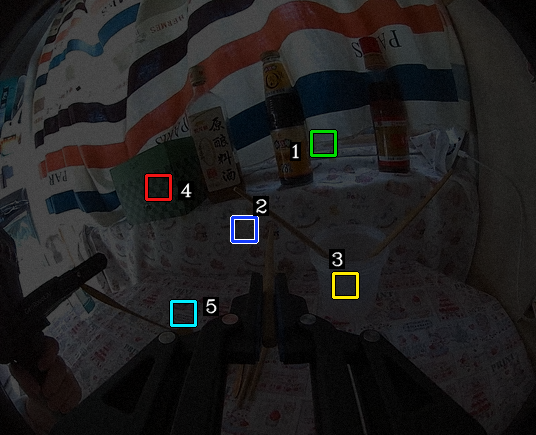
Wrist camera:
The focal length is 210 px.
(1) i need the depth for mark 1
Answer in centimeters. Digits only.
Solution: 27.9
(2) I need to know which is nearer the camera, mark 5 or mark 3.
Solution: mark 3
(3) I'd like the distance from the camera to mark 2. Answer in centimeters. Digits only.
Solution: 35.1
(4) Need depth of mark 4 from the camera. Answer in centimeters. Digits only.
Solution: 32.0
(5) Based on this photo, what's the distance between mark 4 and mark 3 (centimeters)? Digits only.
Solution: 32.8
